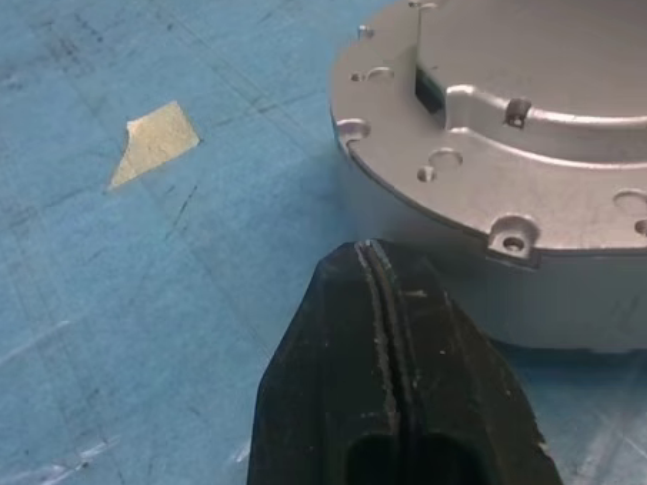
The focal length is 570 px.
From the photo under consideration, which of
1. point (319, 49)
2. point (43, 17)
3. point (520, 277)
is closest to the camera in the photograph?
point (520, 277)

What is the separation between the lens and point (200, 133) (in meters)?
0.167

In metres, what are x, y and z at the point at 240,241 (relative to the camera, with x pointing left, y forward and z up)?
(0.021, 0.140, 0.000)

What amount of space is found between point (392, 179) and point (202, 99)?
4.15 inches

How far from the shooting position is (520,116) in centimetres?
9.2

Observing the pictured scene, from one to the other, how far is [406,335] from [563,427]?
0.052m

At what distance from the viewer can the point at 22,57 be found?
211 millimetres

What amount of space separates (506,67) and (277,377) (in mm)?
65

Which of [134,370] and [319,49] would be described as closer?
[134,370]

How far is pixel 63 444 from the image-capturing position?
0.377 feet

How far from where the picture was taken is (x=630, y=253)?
7.9cm

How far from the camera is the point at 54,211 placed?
155mm

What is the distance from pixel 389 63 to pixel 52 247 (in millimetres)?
100

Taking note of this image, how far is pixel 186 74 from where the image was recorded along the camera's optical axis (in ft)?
0.614

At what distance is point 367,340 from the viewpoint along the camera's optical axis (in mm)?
70

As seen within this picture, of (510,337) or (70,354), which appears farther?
(70,354)

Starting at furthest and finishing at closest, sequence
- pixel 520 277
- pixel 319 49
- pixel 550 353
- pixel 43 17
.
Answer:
1. pixel 43 17
2. pixel 319 49
3. pixel 550 353
4. pixel 520 277

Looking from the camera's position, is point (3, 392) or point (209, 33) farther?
point (209, 33)

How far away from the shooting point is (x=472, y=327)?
0.249 feet

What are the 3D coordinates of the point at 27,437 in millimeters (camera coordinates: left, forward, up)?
(62, 117, -41)

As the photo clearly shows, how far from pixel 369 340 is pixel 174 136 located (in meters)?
0.119

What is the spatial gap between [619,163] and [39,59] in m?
0.204

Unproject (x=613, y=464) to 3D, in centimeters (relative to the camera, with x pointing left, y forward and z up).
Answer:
(-5.0, 10.1, -3.9)
